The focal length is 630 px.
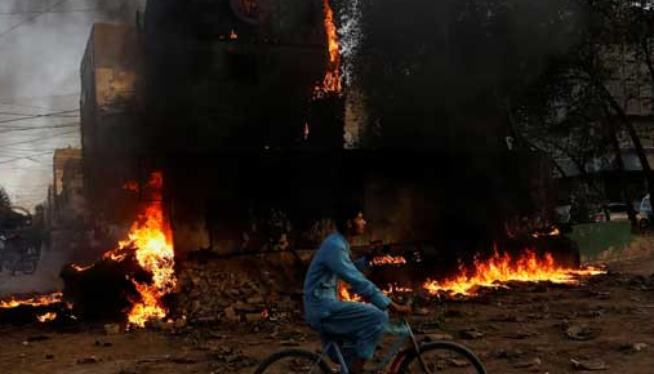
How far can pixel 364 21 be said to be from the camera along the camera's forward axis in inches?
959

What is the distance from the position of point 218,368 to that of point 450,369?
4052 millimetres

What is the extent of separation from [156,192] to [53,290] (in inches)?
253

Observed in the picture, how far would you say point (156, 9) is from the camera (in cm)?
1797

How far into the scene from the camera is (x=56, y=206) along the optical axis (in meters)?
63.2

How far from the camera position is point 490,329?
1002cm

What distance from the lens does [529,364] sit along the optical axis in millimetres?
7635

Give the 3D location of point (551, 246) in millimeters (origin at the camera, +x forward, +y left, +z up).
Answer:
(16960, -5896, -1578)

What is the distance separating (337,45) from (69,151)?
176ft

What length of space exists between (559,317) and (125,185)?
877 cm

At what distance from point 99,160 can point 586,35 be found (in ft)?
56.7

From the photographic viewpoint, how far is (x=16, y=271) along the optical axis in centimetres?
2433

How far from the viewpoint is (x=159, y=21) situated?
58.2ft

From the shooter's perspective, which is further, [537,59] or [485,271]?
[537,59]

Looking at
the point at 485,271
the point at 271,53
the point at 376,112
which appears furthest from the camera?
the point at 376,112

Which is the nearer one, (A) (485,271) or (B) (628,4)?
(A) (485,271)

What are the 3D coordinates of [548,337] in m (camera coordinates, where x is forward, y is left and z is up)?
(9.26, -3.18, -2.16)

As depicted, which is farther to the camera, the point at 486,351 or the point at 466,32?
the point at 466,32

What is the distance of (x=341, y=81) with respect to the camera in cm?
2158

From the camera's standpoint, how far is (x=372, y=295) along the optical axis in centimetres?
498

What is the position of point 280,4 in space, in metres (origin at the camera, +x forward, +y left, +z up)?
(19.68, 1.45, 5.69)

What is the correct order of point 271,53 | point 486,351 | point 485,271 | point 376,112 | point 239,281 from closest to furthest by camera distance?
point 486,351 → point 239,281 → point 485,271 → point 271,53 → point 376,112

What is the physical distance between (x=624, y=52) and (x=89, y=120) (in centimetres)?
2612
